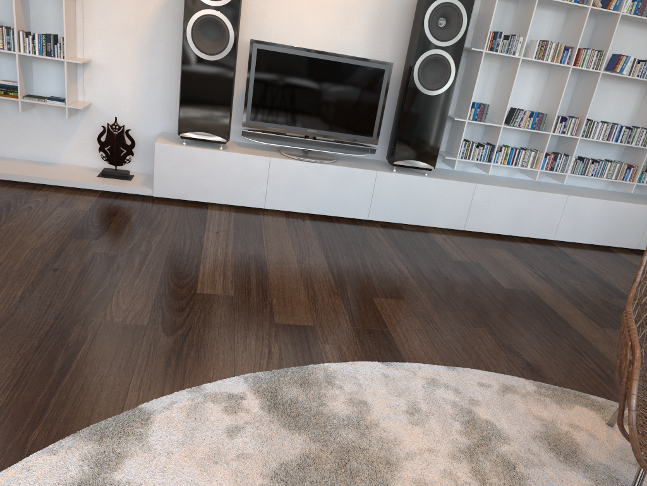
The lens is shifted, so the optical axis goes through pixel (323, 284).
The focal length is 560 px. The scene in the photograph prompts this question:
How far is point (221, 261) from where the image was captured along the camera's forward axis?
101 inches

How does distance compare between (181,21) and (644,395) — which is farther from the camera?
(181,21)

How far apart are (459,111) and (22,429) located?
3055 mm

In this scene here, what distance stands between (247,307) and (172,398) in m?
0.66

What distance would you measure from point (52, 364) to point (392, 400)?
102cm

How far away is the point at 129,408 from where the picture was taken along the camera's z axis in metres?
1.52

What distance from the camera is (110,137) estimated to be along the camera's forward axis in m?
3.21

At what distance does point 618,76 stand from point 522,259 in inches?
58.8

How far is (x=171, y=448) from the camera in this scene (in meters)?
1.38

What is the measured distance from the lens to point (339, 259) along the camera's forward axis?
282cm

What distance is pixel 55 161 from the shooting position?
11.1 ft

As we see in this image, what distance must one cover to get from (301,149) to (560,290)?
1747 mm

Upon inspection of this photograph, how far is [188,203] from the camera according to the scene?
10.7 feet

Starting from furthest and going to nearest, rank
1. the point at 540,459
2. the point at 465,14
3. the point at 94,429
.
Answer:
the point at 465,14 > the point at 540,459 > the point at 94,429

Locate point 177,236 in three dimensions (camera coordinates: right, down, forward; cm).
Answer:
(-72, -24, 274)

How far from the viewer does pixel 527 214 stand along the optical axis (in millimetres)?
3602

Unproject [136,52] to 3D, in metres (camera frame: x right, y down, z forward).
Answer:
(-1.07, -1.33, 3.20)

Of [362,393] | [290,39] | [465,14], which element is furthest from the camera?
[290,39]

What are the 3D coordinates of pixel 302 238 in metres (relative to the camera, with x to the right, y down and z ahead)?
(-0.11, -0.25, 3.02)

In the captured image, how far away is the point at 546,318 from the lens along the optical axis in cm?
253

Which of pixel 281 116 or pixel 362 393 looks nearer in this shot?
pixel 362 393

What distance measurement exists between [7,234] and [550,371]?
7.62 ft

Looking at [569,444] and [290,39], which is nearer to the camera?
[569,444]
